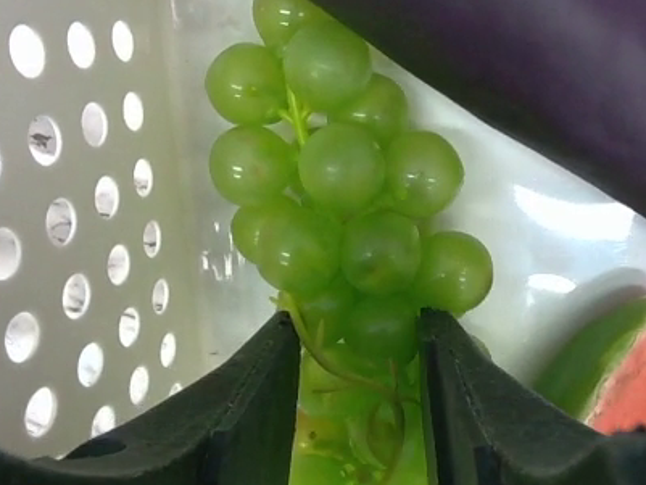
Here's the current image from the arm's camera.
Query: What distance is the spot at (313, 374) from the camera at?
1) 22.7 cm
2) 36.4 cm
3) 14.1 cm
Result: 3
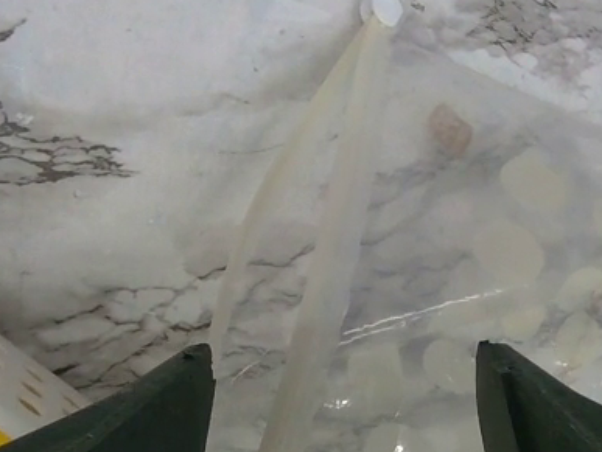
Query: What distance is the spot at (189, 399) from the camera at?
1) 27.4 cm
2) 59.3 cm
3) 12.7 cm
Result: 3
